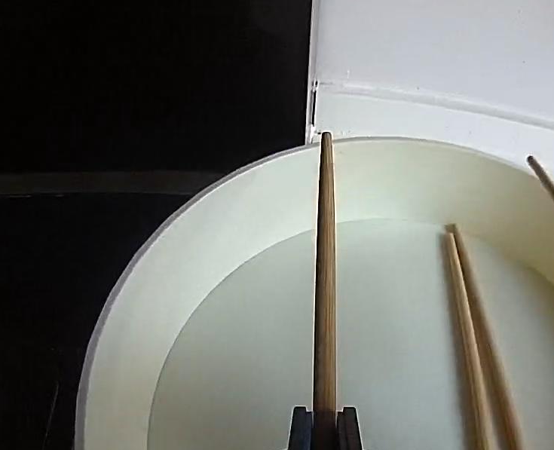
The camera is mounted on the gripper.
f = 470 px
Need the closer of the white bowl at (113,329) and the surface at (370,139) to the camera. Format: JSON
=> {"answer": "white bowl at (113,329)"}
Need the closer of the surface at (136,23) and the surface at (374,101) to the camera. Format: JSON
=> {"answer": "surface at (136,23)"}
Need the closer of the surface at (223,311) and the surface at (157,143) to the camera. Format: JSON
=> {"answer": "surface at (223,311)"}
Need the closer of the surface at (481,67) and the surface at (273,328) to the camera. Format: JSON
=> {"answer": "surface at (273,328)"}
how far apart the white bowl at (113,329) and the surface at (481,67)
Give it in cm. Roughly is fine. Format: JSON
=> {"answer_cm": 31}
Estimate the distance that separates the surface at (370,139) and the surface at (157,143). Give it in cm. Roughly is fine. Format: JSON
=> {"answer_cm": 15}
